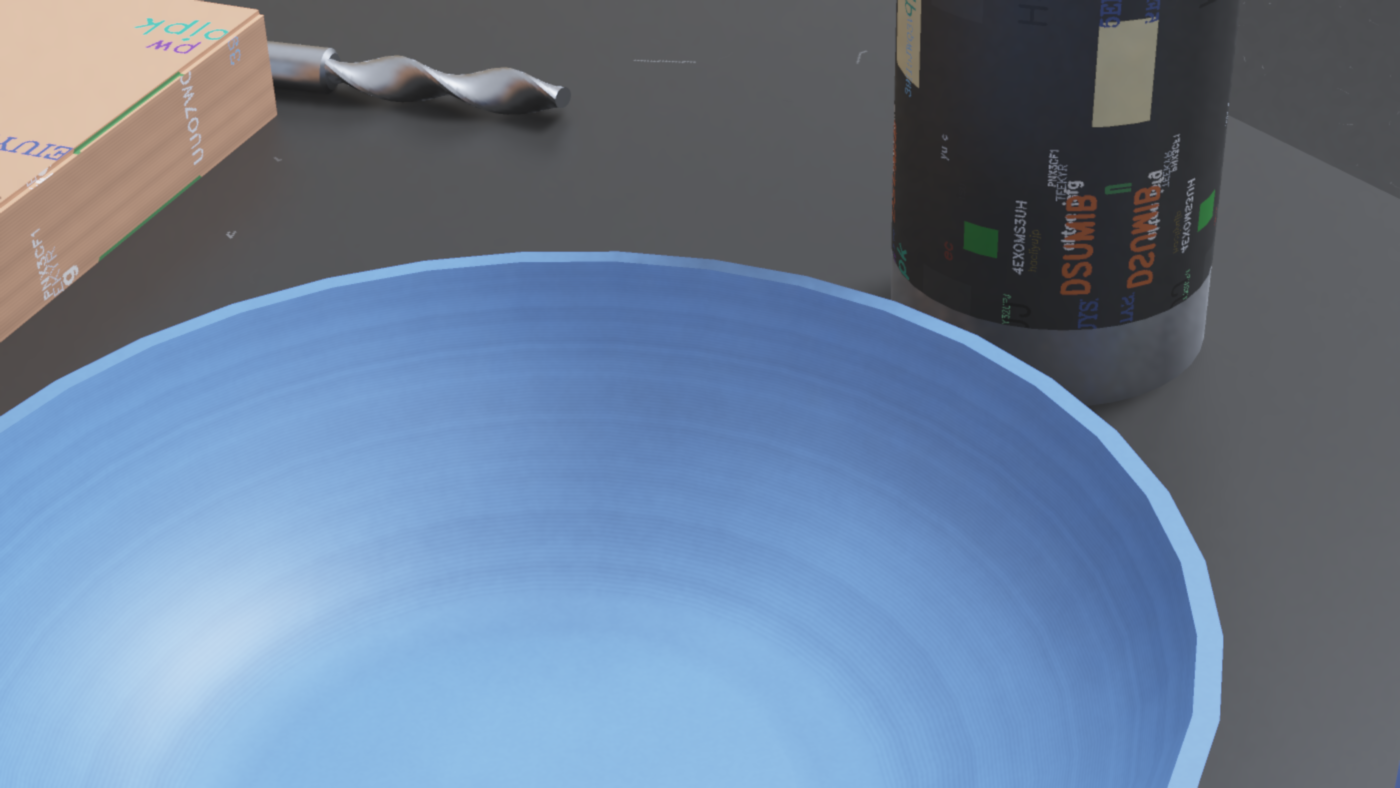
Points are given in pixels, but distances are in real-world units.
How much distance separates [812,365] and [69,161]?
156mm

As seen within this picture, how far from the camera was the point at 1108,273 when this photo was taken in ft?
1.230

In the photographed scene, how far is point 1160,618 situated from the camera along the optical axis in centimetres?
28.8

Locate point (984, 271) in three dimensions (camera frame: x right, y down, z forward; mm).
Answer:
(46, -20, 378)

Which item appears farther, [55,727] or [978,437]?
[978,437]

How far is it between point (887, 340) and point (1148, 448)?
0.061 metres

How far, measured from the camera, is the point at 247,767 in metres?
0.313

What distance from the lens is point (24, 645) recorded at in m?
0.311

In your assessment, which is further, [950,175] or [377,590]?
[950,175]

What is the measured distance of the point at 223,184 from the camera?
463 millimetres

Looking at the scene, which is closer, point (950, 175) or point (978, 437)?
point (978, 437)

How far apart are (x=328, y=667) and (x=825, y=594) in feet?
0.233

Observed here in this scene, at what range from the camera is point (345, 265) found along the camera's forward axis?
0.434 m

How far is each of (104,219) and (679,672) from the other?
170 millimetres

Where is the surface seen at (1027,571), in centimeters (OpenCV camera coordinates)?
(4.4, 2.4, 31.6)

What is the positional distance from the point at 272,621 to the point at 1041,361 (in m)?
0.133

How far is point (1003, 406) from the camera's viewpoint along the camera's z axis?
12.84 inches

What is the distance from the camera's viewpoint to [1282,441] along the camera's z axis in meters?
0.378

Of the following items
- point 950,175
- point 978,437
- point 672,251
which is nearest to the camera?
point 978,437

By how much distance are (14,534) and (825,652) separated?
0.368ft

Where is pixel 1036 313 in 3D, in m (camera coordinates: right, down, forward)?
(0.054, -0.013, 0.379)

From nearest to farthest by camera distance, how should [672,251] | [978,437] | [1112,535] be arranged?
1. [1112,535]
2. [978,437]
3. [672,251]

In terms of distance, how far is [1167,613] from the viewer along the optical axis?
0.940 ft
